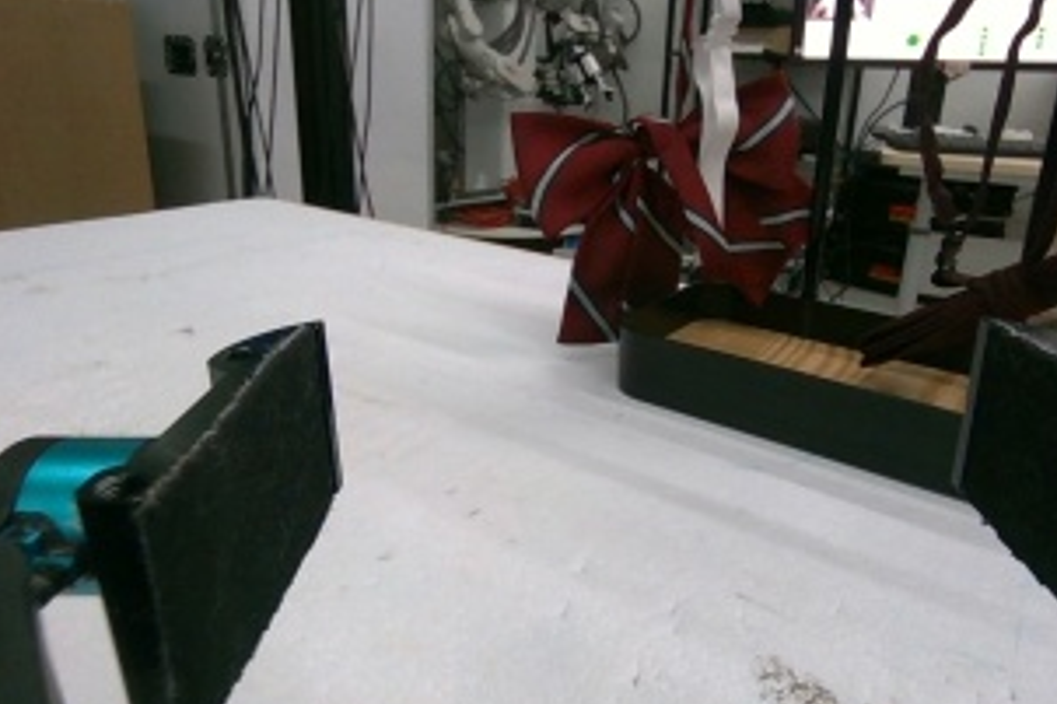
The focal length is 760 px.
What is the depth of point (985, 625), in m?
0.196
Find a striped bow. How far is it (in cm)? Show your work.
Pixel: (610, 180)
Endpoints: (543, 230), (809, 189)
Span in the image = sqrt((809 - 543)^2 + (230 - 189)^2) = 269 px
Physical span ≈ 13.0 cm
Depth = focal length * physical span / span in the image = 760 * 13.0 / 269 = 36.7 cm
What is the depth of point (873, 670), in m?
0.180
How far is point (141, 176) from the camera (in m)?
1.851
